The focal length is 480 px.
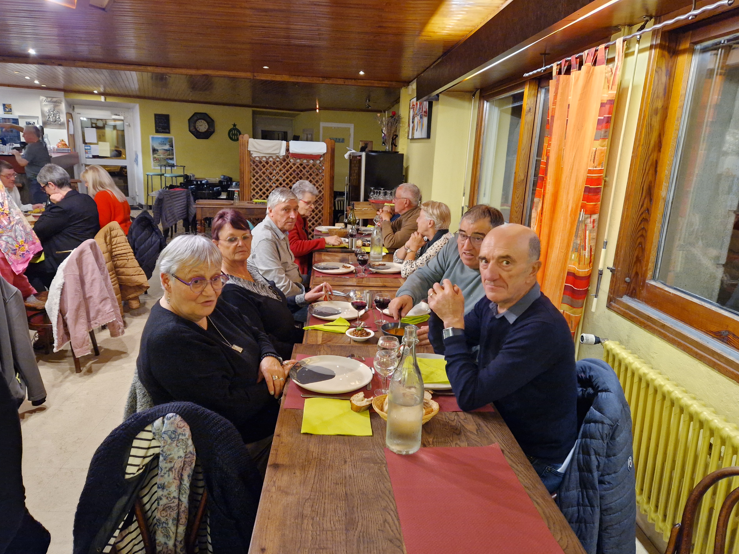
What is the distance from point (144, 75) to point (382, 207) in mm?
4792

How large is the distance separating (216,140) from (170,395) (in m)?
11.4

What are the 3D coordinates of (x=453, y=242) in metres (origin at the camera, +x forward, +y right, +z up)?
(2.63, 0.46, 0.19)

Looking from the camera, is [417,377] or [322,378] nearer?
[417,377]

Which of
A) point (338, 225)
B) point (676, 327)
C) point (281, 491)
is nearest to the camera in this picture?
point (281, 491)

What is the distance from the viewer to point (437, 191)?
17.5ft

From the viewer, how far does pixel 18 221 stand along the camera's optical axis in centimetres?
333

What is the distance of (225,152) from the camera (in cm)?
1196

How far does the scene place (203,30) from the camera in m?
3.98

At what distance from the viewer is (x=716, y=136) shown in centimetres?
202

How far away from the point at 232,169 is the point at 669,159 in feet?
37.1

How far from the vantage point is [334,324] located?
7.06ft

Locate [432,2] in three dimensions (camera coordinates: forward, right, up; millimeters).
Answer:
(3061, 393, 1728)

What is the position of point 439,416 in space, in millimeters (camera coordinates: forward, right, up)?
(1434, 206, -413)

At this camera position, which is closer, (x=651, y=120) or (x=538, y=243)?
(x=538, y=243)

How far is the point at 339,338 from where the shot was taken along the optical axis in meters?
2.03

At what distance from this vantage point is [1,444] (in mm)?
1135

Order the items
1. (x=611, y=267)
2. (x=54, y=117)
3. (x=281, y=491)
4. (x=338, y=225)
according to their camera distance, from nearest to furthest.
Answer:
(x=281, y=491)
(x=611, y=267)
(x=338, y=225)
(x=54, y=117)

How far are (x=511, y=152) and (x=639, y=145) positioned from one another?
7.54ft

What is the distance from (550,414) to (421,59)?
171 inches

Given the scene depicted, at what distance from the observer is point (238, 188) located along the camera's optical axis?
10332 millimetres

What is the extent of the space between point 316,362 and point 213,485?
660 mm
